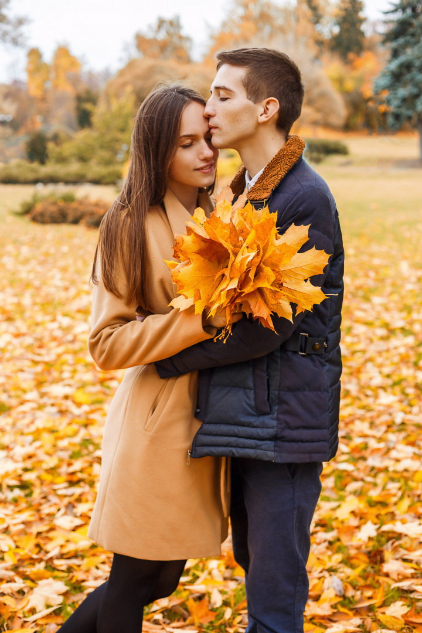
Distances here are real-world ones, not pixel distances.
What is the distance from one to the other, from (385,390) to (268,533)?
3.46 meters

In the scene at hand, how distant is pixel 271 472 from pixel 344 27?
26690 mm

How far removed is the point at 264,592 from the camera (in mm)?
1796

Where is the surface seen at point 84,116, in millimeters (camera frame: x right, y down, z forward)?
(-5965, -9425, 25328)

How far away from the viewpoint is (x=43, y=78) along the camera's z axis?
37.1 meters

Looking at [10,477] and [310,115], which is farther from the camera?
[310,115]

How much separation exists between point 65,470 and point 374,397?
2741 mm

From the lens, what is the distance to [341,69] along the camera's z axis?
2373cm

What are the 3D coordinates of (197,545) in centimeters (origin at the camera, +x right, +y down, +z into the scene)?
(-5, 81, 189)

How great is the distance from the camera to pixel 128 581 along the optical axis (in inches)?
72.6

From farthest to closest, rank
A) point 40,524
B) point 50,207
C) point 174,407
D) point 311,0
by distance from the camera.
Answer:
point 311,0 > point 50,207 > point 40,524 > point 174,407

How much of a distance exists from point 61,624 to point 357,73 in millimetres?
24973

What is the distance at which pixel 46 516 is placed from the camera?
3.35 m

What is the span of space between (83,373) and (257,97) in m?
4.11

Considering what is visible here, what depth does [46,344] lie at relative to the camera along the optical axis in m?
6.21

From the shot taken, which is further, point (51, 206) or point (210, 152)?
point (51, 206)

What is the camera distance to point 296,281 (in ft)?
4.86

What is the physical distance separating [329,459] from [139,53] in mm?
33921

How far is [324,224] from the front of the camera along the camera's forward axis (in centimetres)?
171

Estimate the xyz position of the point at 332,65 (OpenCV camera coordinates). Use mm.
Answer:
(5356, -11115, 23734)

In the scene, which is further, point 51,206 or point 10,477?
point 51,206

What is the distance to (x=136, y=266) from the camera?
1.80 metres

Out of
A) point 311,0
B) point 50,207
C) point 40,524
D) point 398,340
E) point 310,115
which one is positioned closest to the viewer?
point 40,524
